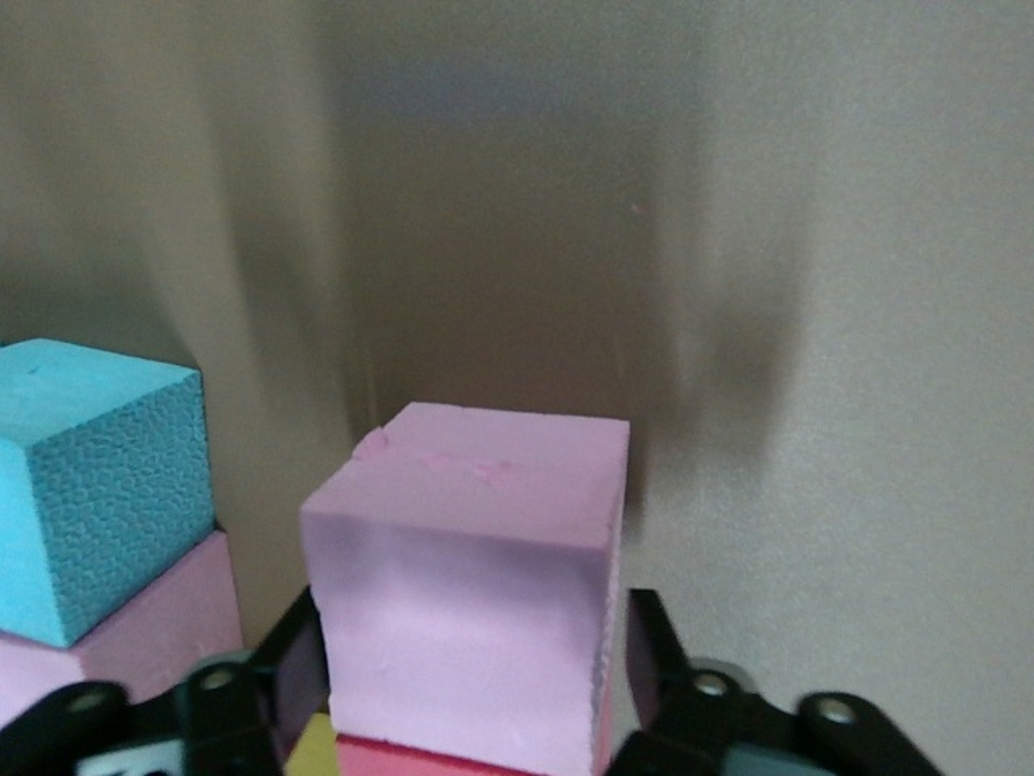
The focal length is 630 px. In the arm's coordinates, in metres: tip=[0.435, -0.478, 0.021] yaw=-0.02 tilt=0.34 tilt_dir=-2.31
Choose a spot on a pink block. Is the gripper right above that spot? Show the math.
Pink block: at (461, 540)
Spot straight below the gripper: (482, 631)
Gap right in the picture ≈ 0.008 m, after correcting for the viewing angle (in raw pixels, the point is left of the landing spot)
Gap up in the picture ≈ 0.050 m
Picture right, in the arm's axes = (cos(yaw), sin(yaw)) = (cos(-0.02), sin(-0.02)) = (1.000, -0.020)
Picture up, in the arm's axes = (-sin(yaw), cos(yaw)) = (0.020, 1.000)
Move = gap right * picture right + gap up * picture up = 0.008 * (1.000, -0.020) + 0.050 * (0.020, 1.000) = (0.009, 0.050) m
Goal = tip + move = (0.435, -0.478) + (0.009, 0.050) = (0.444, -0.428) m
Length of the move = sqrt(0.009^2 + 0.050^2) = 0.051 m
Lined up (within 0.02 m)? 0.051 >= 0.02, so no
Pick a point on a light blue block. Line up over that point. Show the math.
Light blue block: at (105, 489)
Spot straight below the gripper: (482, 631)
Gap right in the picture ≈ -0.100 m
Gap up in the picture ≈ 0.037 m
Picture right, in the arm's axes = (cos(yaw), sin(yaw)) = (cos(-0.02), sin(-0.02)) = (1.000, -0.020)
Picture up, in the arm's axes = (-sin(yaw), cos(yaw)) = (0.020, 1.000)
Move = gap right * picture right + gap up * picture up = -0.100 * (1.000, -0.020) + 0.037 * (0.020, 1.000) = (-0.099, 0.039) m
Goal = tip + move = (0.435, -0.478) + (-0.099, 0.039) = (0.336, -0.439) m
Length of the move = sqrt((-0.099)^2 + 0.039^2) = 0.106 m
Lined up before moving (within 0.02 m)? 0.106 >= 0.02, so no
